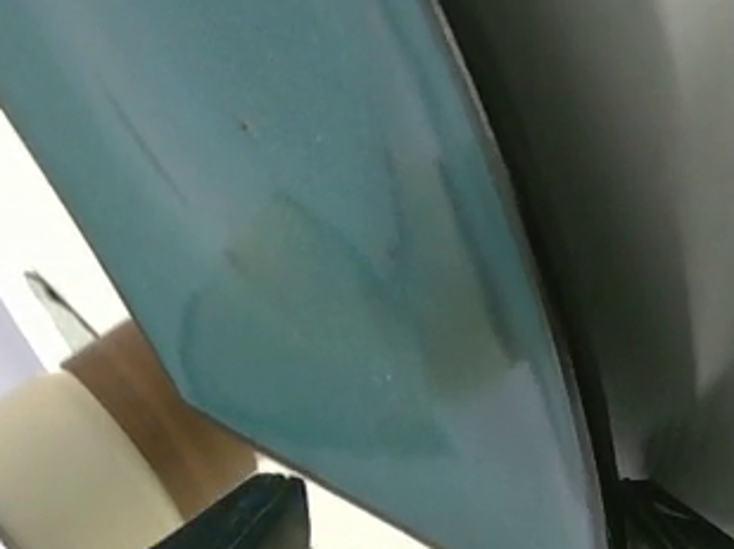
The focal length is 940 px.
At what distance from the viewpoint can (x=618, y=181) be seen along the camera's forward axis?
102 mm

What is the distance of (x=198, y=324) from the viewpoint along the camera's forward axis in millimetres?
238

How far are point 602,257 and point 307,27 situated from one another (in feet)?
0.155

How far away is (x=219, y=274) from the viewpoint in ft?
0.669

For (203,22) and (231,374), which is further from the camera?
(231,374)

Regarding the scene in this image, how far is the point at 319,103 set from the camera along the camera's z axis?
0.131m

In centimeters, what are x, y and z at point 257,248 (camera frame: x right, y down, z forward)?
(-2.0, -0.5, 17.9)

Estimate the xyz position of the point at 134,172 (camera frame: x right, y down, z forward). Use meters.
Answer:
(-0.050, -0.022, 0.213)

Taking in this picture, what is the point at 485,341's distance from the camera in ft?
0.430

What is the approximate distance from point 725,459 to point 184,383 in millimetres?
196

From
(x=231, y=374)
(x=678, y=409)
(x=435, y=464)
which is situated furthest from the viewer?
(x=231, y=374)

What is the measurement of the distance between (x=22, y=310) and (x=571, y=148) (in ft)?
2.117

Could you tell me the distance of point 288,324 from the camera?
0.189m

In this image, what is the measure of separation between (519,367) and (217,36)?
66mm

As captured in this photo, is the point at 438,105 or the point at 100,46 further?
the point at 100,46

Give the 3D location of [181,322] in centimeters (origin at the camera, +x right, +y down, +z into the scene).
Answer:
(-4.7, 1.3, 24.7)

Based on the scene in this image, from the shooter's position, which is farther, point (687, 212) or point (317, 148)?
point (317, 148)

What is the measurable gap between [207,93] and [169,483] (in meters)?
0.168

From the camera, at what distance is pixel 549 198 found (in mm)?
116

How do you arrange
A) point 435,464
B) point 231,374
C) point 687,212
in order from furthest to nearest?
point 231,374
point 435,464
point 687,212

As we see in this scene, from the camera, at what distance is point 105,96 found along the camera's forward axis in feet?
0.658

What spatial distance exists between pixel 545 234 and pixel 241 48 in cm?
5.3

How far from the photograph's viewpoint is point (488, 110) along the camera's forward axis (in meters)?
0.117
